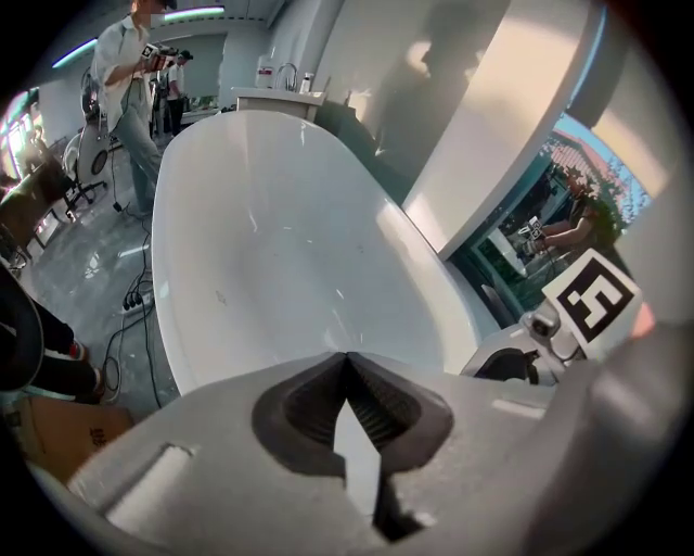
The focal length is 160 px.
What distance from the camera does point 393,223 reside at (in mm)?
549

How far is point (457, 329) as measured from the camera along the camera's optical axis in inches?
14.59

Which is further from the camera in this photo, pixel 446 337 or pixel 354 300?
pixel 354 300

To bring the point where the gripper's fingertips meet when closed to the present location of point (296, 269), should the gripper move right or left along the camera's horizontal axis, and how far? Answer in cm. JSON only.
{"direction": "left", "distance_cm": 23.7}

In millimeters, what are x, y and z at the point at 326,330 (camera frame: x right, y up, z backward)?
(-82, -222, -641)

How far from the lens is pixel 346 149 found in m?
0.614

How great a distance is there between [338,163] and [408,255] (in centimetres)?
49.7

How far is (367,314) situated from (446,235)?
406mm

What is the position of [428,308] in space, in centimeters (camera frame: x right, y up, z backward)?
(24.6, -10.0, -45.8)

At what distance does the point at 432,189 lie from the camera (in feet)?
1.345

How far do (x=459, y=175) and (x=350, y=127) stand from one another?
0.878 metres

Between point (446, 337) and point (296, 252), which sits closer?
point (446, 337)

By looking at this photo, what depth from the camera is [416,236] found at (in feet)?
1.628

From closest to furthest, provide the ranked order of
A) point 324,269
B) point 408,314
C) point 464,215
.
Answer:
point 464,215 < point 408,314 < point 324,269

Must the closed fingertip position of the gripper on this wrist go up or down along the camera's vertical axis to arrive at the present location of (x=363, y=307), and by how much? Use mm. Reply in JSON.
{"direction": "down", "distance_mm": 76}

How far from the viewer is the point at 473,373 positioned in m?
0.127

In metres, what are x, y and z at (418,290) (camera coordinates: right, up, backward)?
(0.227, -0.047, -0.500)

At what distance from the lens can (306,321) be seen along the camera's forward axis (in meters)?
0.639

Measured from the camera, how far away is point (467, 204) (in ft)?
1.139

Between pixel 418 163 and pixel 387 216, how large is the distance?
0.374m

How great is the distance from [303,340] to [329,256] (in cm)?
37.8

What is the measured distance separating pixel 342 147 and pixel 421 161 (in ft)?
1.207

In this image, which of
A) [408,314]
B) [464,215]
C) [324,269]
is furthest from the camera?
[324,269]

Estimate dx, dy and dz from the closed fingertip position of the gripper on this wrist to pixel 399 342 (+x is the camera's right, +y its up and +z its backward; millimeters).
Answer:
(179, -185, -437)

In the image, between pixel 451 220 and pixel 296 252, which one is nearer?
pixel 451 220

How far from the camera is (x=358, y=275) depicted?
66.7 centimetres

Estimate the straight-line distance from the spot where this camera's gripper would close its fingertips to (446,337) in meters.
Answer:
0.409
